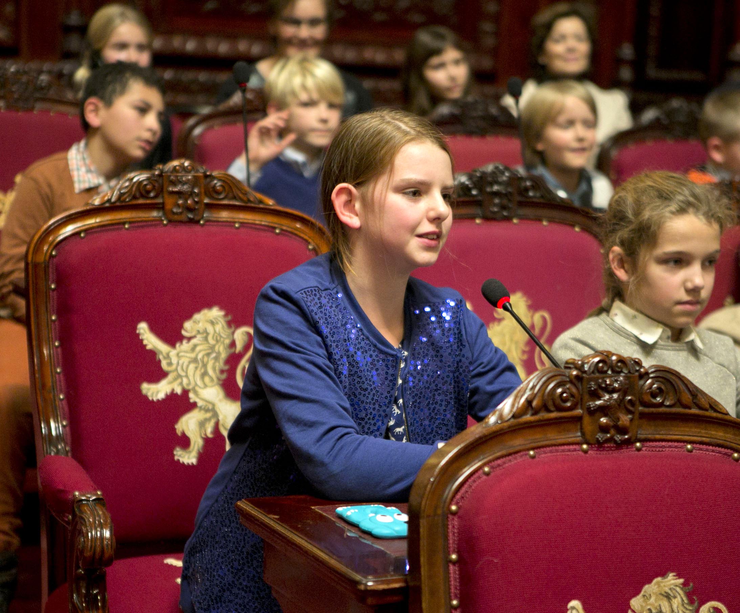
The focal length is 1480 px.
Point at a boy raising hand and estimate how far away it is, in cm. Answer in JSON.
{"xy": [294, 133], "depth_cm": 410.1}
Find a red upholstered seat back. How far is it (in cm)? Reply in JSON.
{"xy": [174, 344], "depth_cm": 276.3}
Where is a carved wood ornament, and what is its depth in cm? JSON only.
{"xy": [605, 394], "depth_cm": 210.1}
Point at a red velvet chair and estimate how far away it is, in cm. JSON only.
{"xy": [521, 259], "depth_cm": 304.0}
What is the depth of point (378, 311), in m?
2.456
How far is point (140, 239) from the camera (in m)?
2.755
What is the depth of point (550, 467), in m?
2.071
